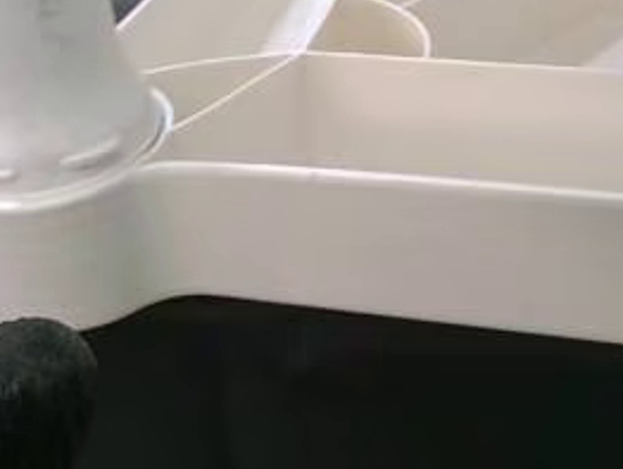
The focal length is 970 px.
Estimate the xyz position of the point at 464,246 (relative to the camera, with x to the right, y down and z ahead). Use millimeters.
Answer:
(31, 2, 195)

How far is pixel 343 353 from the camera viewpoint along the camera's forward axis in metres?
0.22

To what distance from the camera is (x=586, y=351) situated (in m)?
0.21

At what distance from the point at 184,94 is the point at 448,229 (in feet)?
0.25

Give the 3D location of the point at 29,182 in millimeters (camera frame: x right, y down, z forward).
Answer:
(-58, -11, 200)

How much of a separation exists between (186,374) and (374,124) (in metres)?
0.08

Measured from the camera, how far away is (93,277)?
21.3 cm

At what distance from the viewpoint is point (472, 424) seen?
22.6 cm

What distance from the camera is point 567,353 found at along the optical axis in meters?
0.21

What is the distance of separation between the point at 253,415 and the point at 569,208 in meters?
0.10

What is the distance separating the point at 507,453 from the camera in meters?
0.23

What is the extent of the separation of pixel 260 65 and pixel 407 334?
0.07 m

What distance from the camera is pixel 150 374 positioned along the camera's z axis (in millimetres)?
235

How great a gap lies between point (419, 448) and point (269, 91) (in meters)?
0.09

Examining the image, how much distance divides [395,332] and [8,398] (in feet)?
0.48

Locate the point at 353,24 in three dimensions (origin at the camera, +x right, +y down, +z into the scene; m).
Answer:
(0.013, -0.063, 0.293)

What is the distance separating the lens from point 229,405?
0.24 m

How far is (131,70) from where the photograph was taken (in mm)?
208
